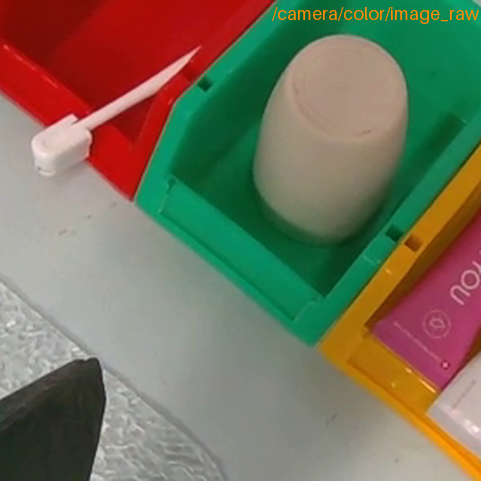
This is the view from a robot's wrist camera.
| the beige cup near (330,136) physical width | 66 mm. |
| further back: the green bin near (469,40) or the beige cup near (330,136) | The green bin. |
